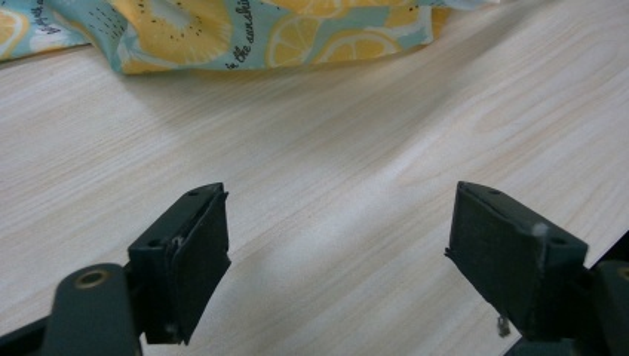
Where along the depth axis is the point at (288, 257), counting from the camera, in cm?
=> Close to 12.4 cm.
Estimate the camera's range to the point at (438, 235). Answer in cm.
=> I'd say 12.9 cm.
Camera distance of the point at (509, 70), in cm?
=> I'd estimate 16.7 cm.
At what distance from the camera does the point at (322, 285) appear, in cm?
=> Depth: 12.0 cm.
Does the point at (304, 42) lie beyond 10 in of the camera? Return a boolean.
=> False
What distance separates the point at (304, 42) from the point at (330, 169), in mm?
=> Straight line: 63 mm.
